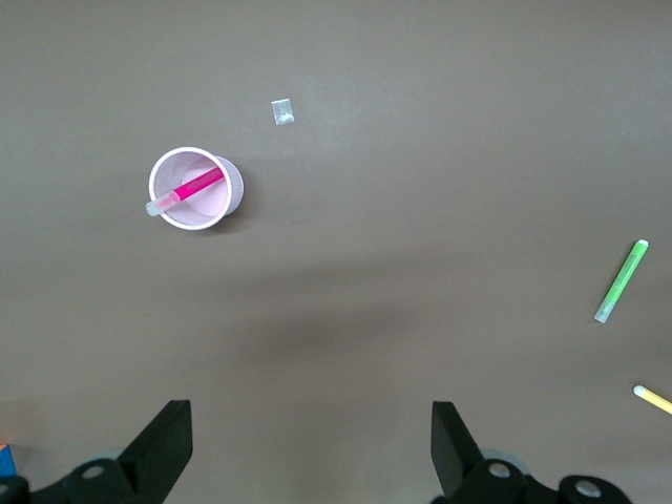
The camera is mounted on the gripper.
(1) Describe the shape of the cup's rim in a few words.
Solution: Round, like a ring
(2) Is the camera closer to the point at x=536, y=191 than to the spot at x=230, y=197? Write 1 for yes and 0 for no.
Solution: 0
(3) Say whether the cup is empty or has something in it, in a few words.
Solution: It has something in it
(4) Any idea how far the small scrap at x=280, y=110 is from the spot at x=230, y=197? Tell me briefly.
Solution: Around 14.1 cm, point to point.
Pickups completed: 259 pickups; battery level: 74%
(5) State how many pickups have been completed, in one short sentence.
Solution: 259 pickups have been completed.
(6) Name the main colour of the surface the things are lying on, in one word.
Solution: Grey
